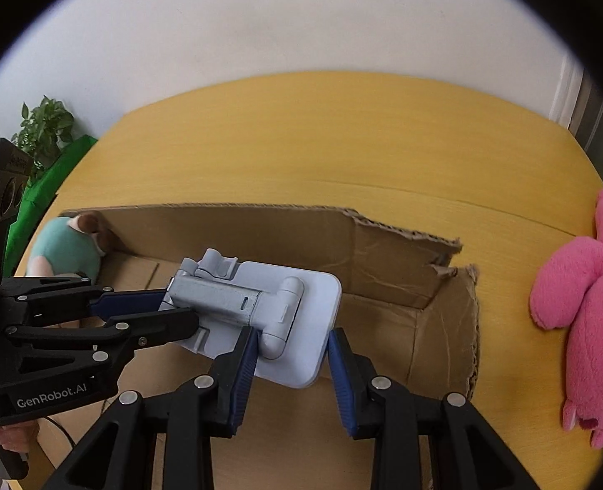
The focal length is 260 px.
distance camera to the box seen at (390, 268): 15.0 cm
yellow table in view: Yep
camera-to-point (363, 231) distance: 13.6 cm
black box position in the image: Can't see any black box
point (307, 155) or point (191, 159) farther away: Point (191, 159)
